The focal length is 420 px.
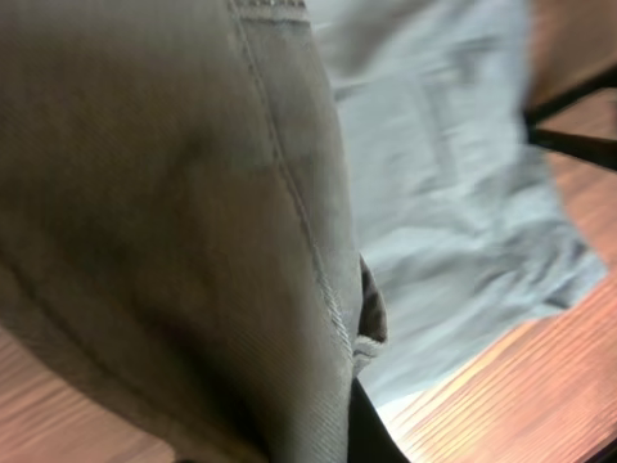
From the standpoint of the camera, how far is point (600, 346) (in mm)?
370

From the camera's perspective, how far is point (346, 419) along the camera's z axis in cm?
6.6

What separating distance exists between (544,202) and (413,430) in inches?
7.96

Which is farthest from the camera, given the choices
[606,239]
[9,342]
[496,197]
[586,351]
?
[586,351]

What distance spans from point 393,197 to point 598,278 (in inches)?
8.26

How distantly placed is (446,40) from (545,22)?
0.08m

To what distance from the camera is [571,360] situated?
0.36 metres

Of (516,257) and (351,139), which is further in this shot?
(516,257)

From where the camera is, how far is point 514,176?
291 millimetres

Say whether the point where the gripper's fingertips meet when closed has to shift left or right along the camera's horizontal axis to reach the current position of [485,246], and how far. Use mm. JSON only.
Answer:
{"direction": "right", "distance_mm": 128}

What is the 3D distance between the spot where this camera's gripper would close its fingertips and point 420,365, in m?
0.24

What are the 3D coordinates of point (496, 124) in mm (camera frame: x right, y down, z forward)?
(126, -72, 276)

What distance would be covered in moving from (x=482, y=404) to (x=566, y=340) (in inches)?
3.63

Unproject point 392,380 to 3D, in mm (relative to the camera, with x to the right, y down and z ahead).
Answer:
(62, 110, 308)

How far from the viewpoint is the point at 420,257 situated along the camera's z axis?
0.29m

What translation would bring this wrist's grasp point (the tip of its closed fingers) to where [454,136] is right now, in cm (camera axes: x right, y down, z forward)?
(9.4, -9.5, 17.3)

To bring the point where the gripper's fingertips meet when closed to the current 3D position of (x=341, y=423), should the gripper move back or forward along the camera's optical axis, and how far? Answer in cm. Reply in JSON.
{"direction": "back", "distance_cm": 3.1}

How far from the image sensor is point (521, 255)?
31.2 centimetres

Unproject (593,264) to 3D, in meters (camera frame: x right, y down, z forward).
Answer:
(0.232, 0.027, 0.335)

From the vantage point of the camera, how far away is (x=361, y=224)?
0.866 feet

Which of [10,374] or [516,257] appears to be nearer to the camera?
[10,374]

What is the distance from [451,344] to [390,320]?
0.202ft

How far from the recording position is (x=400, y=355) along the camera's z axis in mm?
304

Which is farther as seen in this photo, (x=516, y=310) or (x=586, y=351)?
(x=586, y=351)

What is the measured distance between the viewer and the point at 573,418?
1.268ft

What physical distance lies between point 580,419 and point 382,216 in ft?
1.01

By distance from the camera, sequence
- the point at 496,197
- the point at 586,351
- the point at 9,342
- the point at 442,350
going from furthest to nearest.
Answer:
1. the point at 586,351
2. the point at 442,350
3. the point at 496,197
4. the point at 9,342
